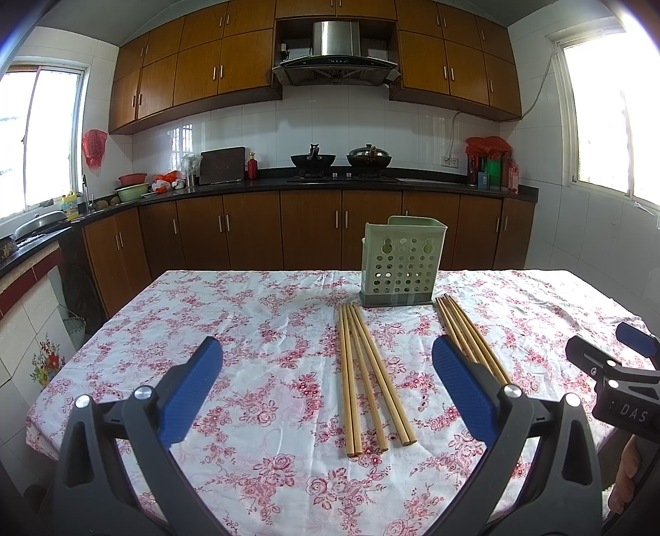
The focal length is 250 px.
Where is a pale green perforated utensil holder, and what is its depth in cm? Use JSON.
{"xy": [402, 252], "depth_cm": 38.4}
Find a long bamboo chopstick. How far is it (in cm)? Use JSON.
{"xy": [404, 430], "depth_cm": 19.5}
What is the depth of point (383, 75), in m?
1.427
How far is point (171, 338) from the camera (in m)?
0.321
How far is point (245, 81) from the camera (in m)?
1.351
